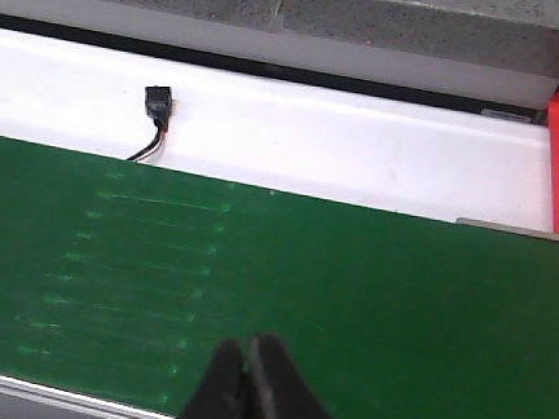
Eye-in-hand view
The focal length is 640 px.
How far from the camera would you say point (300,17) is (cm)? 48.6 centimeters.
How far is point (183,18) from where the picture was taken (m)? 0.526 meters.
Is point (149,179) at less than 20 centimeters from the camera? No.
